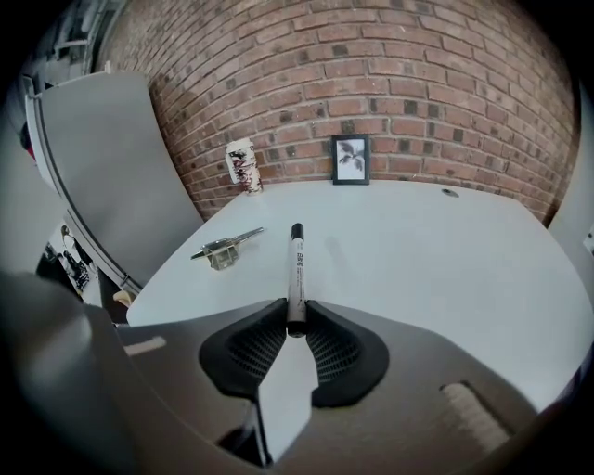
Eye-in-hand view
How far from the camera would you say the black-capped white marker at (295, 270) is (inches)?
about 5.0 inches
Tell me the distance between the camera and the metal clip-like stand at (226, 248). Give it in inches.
about 9.2 inches
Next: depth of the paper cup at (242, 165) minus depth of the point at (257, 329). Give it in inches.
about 12.6 inches
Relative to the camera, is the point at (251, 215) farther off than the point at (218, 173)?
no
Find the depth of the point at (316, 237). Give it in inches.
about 9.7 inches
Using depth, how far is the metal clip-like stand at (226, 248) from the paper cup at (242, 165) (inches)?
about 11.3 inches
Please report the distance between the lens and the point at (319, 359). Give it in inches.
about 3.2 inches
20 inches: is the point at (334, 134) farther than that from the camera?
no
